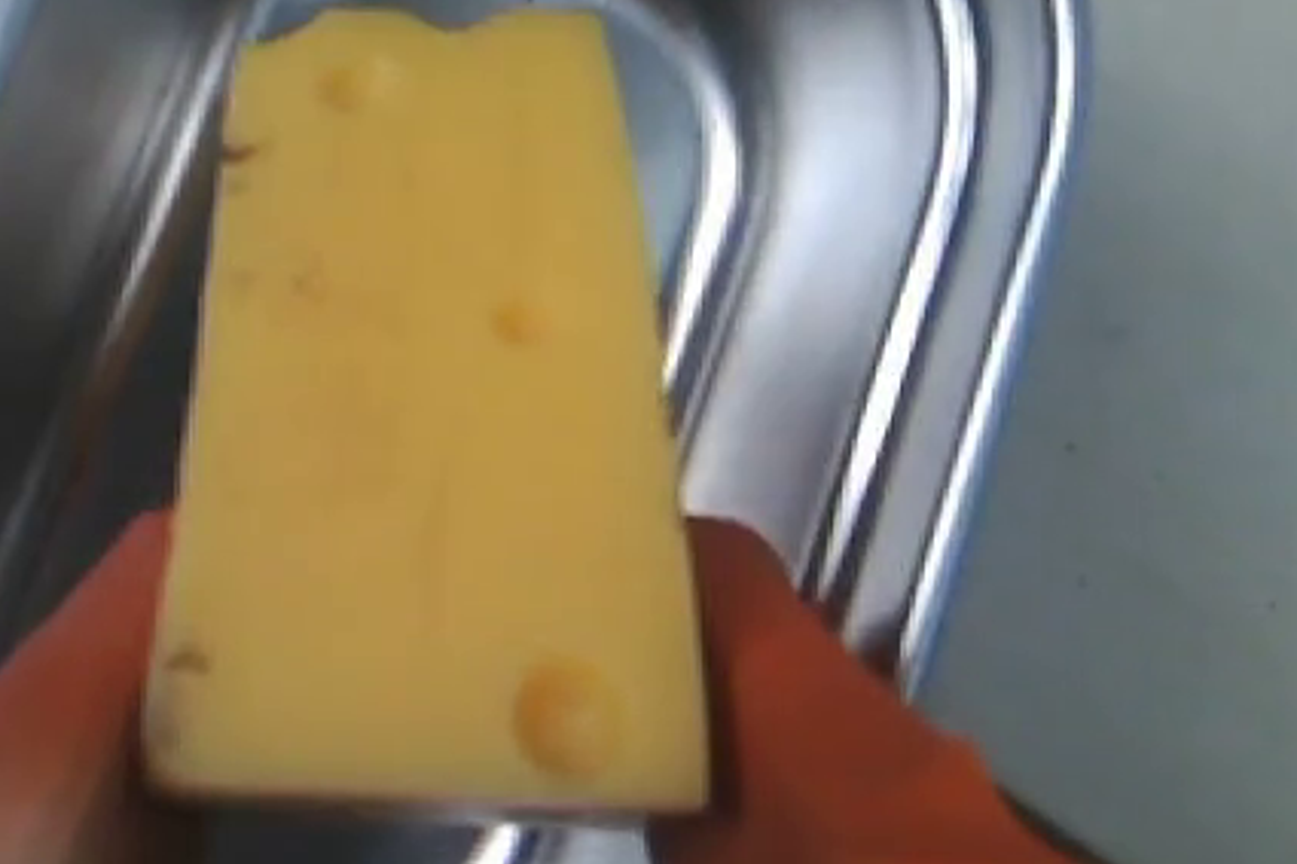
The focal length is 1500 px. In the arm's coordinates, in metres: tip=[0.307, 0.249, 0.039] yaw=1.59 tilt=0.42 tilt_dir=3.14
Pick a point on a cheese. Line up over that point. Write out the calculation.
Cheese: at (431, 413)
Where the gripper would land: (443, 676)
Offset right in the image: about -0.002 m
Offset up in the image: about 0.021 m
Image right, in the arm's axes = (cos(yaw), sin(yaw)) = (cos(1.59), sin(1.59)) = (-0.019, 1.000)
Image up, in the arm's axes = (-sin(yaw), cos(yaw)) = (-1.000, -0.019)
Move = offset right * image right + offset up * image up = -0.002 * (-0.019, 1.000) + 0.021 * (-1.000, -0.019) = (-0.021, -0.002) m
Goal = tip + move = (0.307, 0.249) + (-0.021, -0.002) = (0.286, 0.247) m
Length of the move = sqrt((-0.021)^2 + (-0.002)^2) = 0.021 m
Lined up before moving (within 0.02 m)? 0.021 >= 0.02, so no
